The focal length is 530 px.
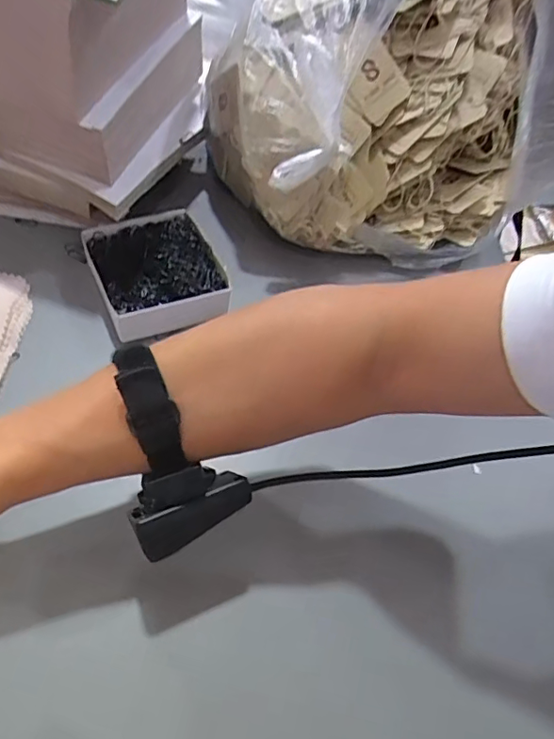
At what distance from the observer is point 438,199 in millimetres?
536

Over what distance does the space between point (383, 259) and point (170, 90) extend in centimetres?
25.0

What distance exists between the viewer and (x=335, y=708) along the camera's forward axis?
27.8 cm

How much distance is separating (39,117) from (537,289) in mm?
379

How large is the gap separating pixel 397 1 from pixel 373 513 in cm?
38.8

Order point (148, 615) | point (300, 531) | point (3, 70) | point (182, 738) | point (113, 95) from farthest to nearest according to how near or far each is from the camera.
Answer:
point (113, 95) → point (3, 70) → point (300, 531) → point (148, 615) → point (182, 738)

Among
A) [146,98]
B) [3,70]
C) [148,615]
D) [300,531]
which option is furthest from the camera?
[146,98]

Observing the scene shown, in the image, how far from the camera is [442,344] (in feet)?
0.899

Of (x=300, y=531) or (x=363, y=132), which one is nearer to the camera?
(x=300, y=531)

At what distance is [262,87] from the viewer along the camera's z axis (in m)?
0.476

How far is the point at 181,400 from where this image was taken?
274mm

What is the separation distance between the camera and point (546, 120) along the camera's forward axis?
20.55 inches

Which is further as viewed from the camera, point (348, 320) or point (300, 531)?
point (300, 531)

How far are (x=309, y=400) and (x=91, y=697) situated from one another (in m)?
0.210

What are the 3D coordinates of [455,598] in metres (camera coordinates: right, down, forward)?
(0.119, 0.156, 0.343)

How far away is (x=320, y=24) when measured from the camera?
19.99 inches

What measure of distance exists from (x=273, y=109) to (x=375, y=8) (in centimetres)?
11.1

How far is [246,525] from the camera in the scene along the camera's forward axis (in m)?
0.345

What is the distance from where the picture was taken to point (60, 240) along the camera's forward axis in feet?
1.670

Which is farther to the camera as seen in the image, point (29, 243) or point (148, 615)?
point (29, 243)

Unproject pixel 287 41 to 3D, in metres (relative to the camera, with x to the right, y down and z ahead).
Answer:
(0.001, -0.245, 0.500)

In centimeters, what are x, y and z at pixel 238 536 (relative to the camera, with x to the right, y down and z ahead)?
(-2.6, 11.5, 34.0)

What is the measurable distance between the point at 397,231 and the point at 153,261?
21.5 centimetres
